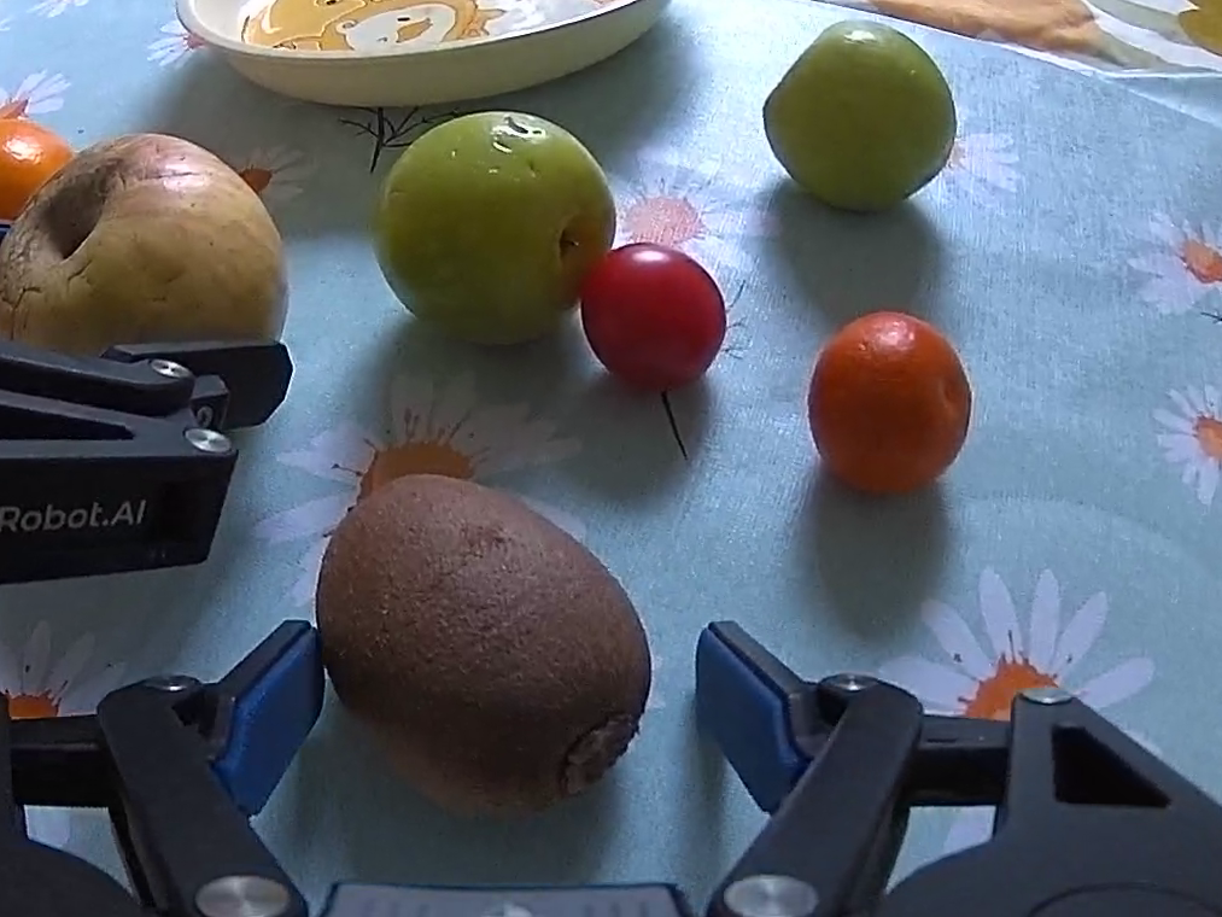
Question: In standard image coordinates, is the x value of the daisy-print cloth at (1192, 519) less than half the image width?
Answer: No

Question: Which side edge of the frame is the daisy-print cloth at (1192, 519) closest to: right or left?
Answer: Right

